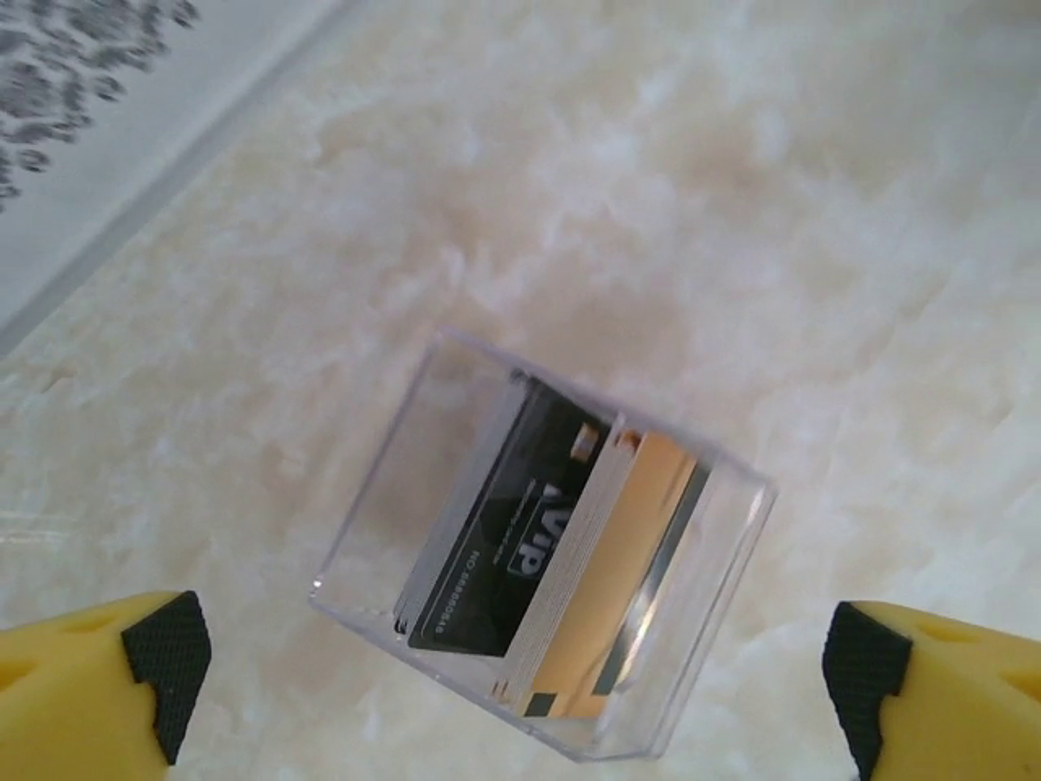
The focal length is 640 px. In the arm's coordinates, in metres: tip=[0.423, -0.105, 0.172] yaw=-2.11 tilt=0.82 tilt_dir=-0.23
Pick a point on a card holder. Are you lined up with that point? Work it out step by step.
Card holder: pixel (561, 573)
Where the gripper would land if it went straight down: (626, 616)
Error right in the image ≈ -0.016 m
Error up in the image ≈ 0.011 m
Image right, in the arm's axes = (cos(yaw), sin(yaw)) = (cos(-2.11), sin(-2.11)) = (-0.513, -0.858)
Image up, in the arm's axes = (-sin(yaw), cos(yaw)) = (0.858, -0.513)
Move = error right × image right + error up × image up = -0.016 × (-0.513, -0.858) + 0.011 × (0.858, -0.513) = (0.018, 0.008) m
Goal = tip + move = (0.423, -0.105) + (0.018, 0.008) = (0.441, -0.097) m
Length of the move = √(0.018² + 0.008²) = 0.01970 m
Lined up (within 0.02 m)? 0.01970 < 0.02, so yes
